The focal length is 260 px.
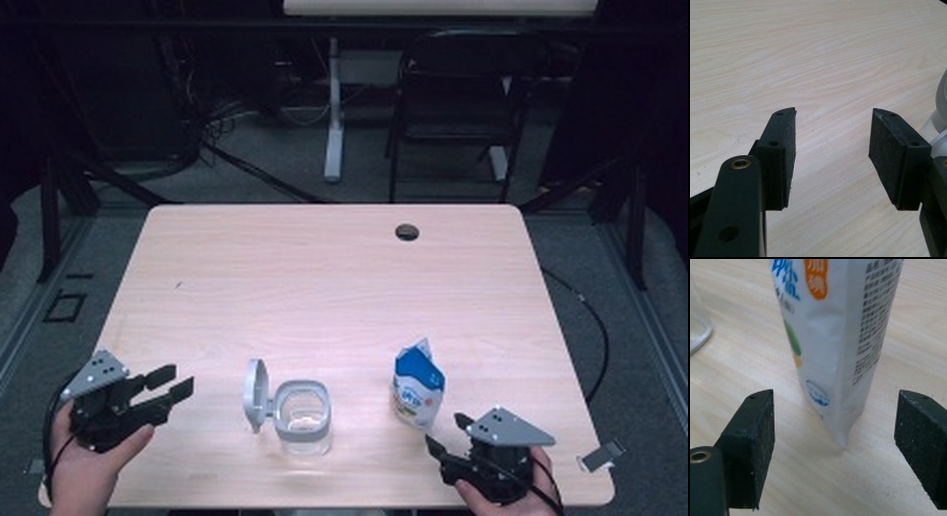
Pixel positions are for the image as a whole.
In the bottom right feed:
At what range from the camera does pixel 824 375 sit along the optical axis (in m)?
0.124

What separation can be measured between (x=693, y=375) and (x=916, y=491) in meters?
0.183

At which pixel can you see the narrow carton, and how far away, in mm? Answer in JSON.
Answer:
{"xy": [841, 333], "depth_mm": 104}

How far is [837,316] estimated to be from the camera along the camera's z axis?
98mm

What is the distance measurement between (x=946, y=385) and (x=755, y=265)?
0.246 metres

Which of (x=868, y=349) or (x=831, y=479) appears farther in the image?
(x=831, y=479)

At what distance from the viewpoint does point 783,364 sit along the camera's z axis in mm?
216

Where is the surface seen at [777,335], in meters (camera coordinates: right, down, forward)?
(-0.037, -0.047, 0.236)

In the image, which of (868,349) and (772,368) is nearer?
(868,349)

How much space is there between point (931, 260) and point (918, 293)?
69mm

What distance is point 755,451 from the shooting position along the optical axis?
0.238ft

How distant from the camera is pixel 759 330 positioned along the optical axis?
24.0 cm

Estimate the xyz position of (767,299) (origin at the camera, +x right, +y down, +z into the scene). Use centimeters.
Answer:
(-5.2, -9.0, 26.7)

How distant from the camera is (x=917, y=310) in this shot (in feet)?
0.833

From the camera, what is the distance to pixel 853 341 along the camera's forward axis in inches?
4.32

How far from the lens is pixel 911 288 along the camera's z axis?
0.274 meters

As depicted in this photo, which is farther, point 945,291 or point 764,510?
point 945,291

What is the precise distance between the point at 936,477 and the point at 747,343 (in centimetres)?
19.3
